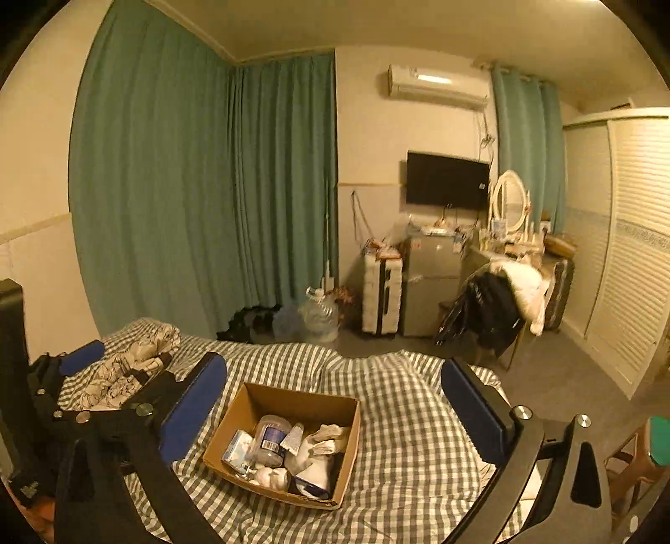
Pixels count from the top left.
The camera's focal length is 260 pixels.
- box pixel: 293,406
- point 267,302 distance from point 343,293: 0.83 m.
